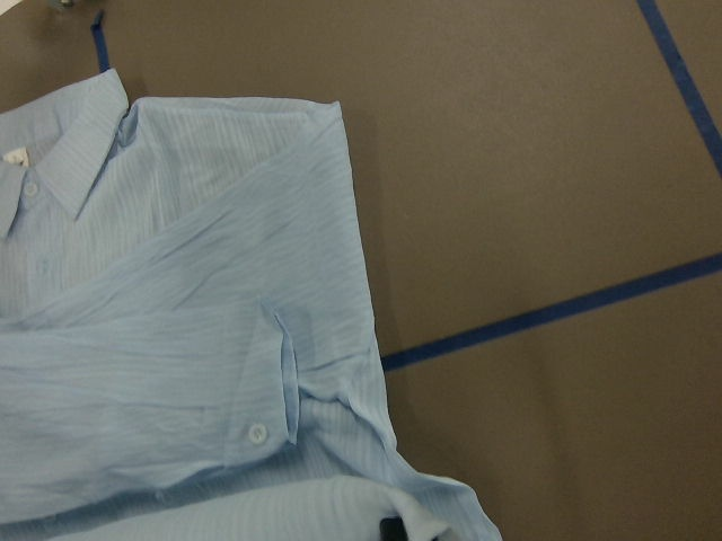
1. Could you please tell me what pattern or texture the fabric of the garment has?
Fine, thin stripes
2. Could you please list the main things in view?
Light blue shirt, brown surface, dark blue lines
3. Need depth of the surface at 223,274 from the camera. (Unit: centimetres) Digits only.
37.2
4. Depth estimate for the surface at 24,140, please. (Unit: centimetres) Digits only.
44.3
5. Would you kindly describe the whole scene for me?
A light blue collared shirt lies partly folded on a brown surface, with one sleeve laid across its body and a button visible on the cuff. Dark blue lines run across the surface, and the shirt extends past the left edge of the view.
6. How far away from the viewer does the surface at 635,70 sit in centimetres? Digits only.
33.4
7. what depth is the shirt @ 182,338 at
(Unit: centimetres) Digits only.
36.8
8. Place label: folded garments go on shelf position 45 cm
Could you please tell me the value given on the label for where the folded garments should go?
The label gives a shelf position of 45 cm.
